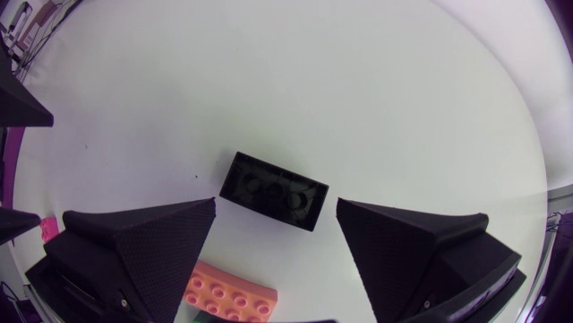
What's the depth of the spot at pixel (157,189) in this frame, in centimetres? 14.5 centimetres.
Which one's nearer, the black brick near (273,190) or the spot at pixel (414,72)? The black brick near (273,190).
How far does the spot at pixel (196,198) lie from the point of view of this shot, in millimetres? 144 millimetres.
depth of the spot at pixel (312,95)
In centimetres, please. 16.6 centimetres.
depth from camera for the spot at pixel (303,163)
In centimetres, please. 15.2 centimetres.
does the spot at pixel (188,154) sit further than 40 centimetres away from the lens No.
